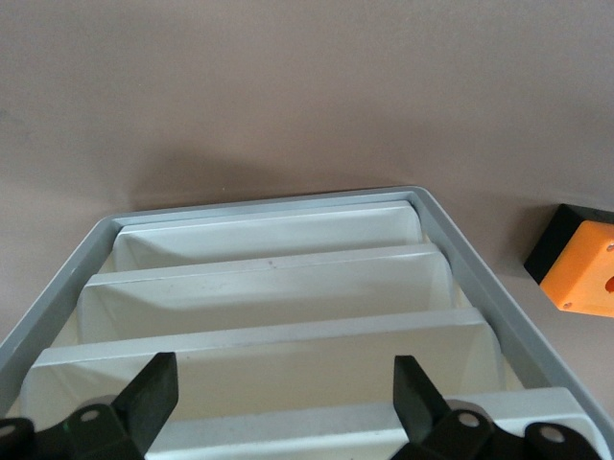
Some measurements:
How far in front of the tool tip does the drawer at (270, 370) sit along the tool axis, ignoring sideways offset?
4.4 centimetres.

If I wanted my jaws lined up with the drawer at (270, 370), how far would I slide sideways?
Left 1.2 centimetres.

